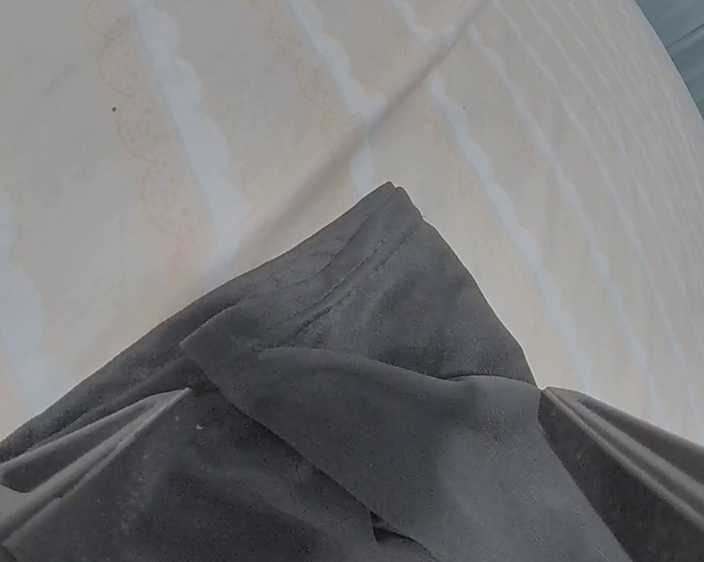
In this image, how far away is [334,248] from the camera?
0.14 m

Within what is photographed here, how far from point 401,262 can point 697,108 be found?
1184 mm

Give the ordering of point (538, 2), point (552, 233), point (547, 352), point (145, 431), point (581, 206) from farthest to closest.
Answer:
point (538, 2) > point (581, 206) > point (552, 233) > point (547, 352) > point (145, 431)

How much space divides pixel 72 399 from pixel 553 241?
244 millimetres

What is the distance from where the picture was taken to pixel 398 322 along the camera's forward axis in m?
0.14

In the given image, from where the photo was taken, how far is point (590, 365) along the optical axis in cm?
21.3

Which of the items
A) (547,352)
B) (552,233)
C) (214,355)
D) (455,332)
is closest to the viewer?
(214,355)

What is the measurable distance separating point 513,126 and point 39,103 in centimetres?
25.4

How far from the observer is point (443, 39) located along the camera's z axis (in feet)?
0.68

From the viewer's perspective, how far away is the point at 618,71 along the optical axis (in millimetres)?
387

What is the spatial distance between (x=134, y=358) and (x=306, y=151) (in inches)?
3.91

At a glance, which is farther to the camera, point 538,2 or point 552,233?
point 538,2

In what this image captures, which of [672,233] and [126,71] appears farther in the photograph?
[672,233]

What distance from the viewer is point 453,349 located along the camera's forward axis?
0.487 ft

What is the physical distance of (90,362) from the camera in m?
0.10

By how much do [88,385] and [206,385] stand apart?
0.03 metres

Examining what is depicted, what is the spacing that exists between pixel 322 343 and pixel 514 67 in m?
0.26

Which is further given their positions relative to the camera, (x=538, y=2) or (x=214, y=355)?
(x=538, y=2)

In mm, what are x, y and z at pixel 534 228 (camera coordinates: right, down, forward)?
(109, -29, 208)

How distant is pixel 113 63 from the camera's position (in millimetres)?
114

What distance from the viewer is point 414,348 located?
0.14 metres

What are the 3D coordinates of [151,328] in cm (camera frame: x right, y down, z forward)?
(-6.2, 1.6, 11.1)

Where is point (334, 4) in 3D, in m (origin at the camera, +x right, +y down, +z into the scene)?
(-0.011, -0.151, 0.172)
